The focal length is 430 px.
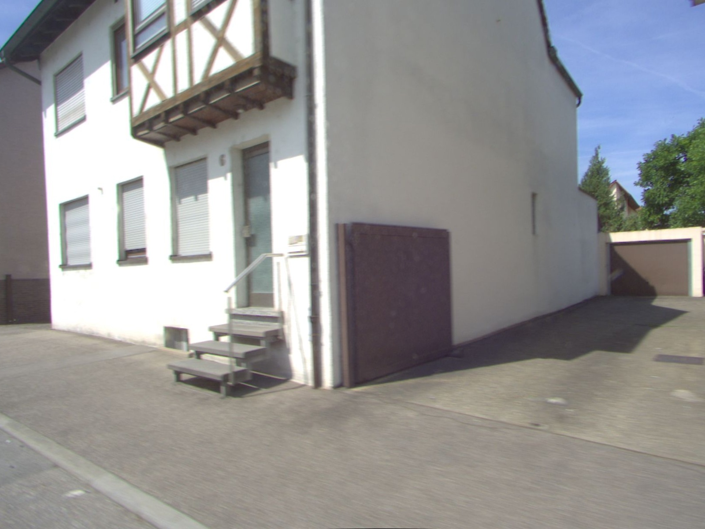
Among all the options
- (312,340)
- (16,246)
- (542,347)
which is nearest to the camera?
(312,340)

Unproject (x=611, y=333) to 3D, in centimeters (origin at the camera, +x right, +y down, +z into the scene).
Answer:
(544, 139, 875)

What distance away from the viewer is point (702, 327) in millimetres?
9131

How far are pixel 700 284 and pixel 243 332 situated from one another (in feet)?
58.4

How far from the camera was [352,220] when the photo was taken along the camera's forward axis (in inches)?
207

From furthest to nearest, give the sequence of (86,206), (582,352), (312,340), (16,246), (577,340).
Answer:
(16,246) → (86,206) → (577,340) → (582,352) → (312,340)

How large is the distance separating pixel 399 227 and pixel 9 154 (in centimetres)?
1278

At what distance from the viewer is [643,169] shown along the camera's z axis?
33812mm

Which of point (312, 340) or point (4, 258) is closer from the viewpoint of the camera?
point (312, 340)

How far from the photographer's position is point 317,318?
4903 mm

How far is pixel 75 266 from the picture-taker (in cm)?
995

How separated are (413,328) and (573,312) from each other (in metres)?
8.40

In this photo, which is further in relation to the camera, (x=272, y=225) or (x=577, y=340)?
(x=577, y=340)

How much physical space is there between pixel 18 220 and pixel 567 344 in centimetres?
1476

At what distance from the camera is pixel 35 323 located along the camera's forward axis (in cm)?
1233

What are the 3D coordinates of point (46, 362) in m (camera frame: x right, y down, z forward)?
(-4.50, 1.40, 6.66)

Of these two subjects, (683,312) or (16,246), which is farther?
(16,246)

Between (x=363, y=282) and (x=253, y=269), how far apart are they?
127 centimetres

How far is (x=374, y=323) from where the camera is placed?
5.30 metres

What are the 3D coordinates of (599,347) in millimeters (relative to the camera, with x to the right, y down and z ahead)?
(4265, 1373, 7176)

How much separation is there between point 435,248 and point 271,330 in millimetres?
2605

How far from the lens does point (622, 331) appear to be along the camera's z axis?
29.8ft

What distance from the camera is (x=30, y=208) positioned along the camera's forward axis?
42.4 ft
